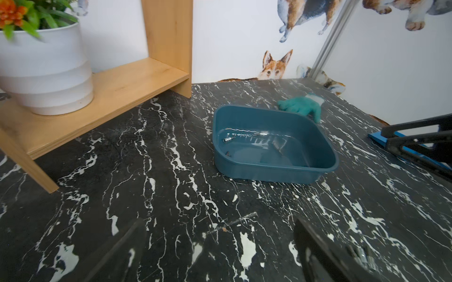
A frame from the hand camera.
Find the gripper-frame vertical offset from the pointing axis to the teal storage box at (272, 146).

10.5 cm down.

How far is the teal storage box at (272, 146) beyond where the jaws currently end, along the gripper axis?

27.3 cm.

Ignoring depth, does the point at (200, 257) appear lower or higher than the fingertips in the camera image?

Lower.

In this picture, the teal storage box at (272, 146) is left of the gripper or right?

Right.

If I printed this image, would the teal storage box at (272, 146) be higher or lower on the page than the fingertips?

Higher.

